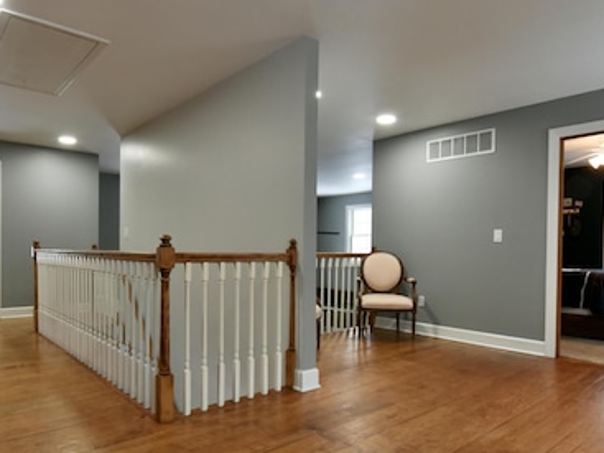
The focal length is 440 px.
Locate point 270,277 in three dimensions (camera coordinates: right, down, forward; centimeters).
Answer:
(-20, 34, 283)

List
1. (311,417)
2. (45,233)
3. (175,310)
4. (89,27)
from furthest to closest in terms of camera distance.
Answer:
(45,233) > (175,310) > (89,27) > (311,417)

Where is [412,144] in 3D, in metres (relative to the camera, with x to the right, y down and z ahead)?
(1.27, -0.92, 5.05)

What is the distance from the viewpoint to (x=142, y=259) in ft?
8.65

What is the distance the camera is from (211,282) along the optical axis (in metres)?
3.62

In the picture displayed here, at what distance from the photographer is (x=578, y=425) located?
222 cm

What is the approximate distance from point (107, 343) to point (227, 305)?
0.86 m

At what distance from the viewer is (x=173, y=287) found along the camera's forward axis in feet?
12.4

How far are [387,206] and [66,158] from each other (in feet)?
15.0

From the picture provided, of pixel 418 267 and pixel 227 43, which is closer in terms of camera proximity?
pixel 227 43

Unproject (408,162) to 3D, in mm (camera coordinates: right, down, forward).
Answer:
(1239, -722, 5076)

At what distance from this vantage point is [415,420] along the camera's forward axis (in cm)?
228

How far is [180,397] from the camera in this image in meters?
2.46

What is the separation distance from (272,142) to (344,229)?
8.35m

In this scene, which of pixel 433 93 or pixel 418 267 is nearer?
pixel 433 93

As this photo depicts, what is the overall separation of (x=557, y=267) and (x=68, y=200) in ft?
20.3

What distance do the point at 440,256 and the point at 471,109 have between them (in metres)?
1.50

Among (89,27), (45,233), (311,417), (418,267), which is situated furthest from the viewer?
(45,233)

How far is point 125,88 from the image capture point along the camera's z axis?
392 centimetres

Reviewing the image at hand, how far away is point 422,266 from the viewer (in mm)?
4817

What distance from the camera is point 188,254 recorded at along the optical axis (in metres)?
2.48

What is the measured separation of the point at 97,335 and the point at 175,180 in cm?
169

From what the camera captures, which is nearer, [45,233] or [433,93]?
[433,93]
